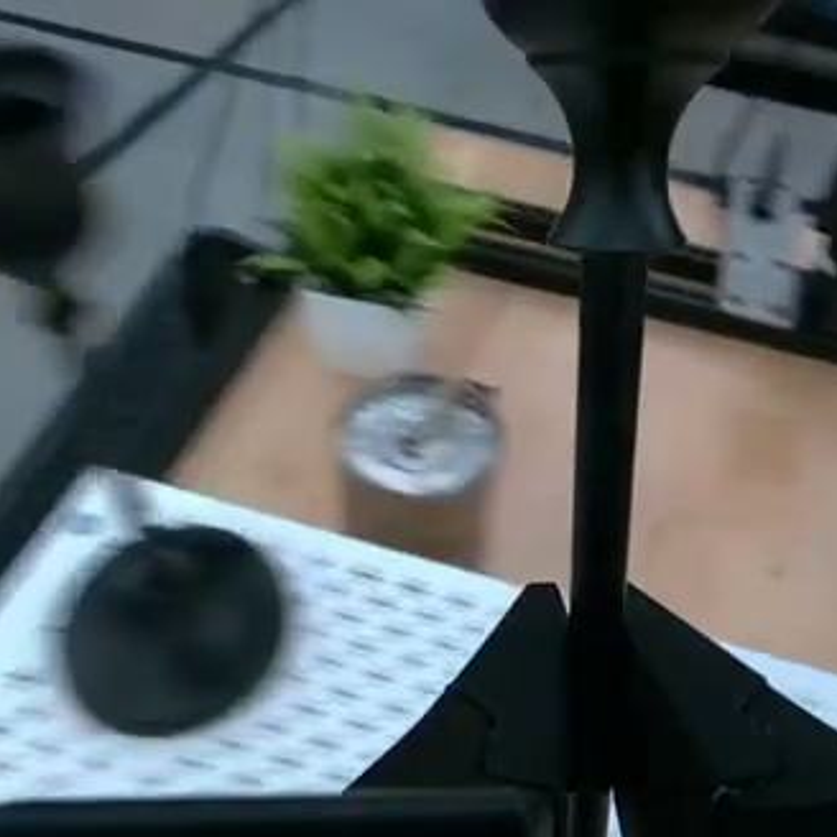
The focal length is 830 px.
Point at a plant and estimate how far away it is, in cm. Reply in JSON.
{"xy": [378, 228], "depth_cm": 42.7}
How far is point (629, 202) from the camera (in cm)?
7.7
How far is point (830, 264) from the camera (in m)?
0.551
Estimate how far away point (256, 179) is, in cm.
214.2
